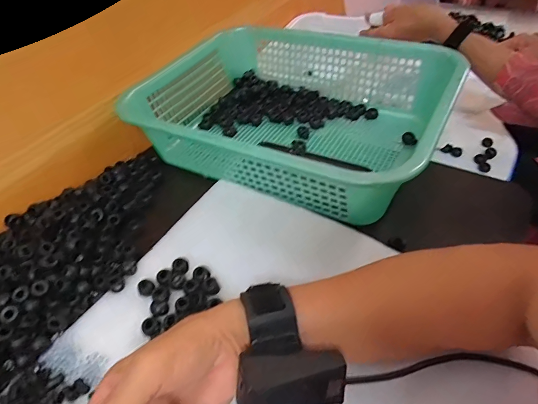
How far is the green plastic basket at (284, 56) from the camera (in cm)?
50.4
